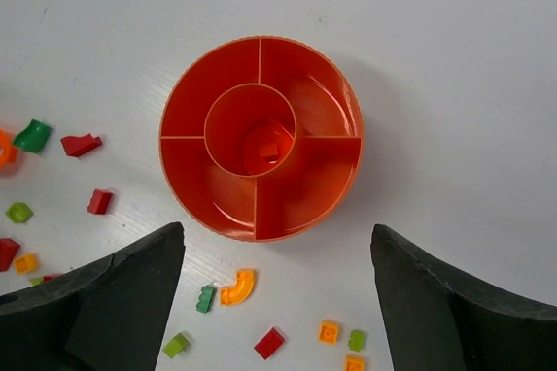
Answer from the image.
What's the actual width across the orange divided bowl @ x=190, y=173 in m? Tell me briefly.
Measured across, the orange divided bowl @ x=190, y=173 comes to 0.147m.
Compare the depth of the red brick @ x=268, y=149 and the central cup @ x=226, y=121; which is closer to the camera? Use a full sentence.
Of the red brick @ x=268, y=149 and the central cup @ x=226, y=121, the lower depth value goes to the central cup.
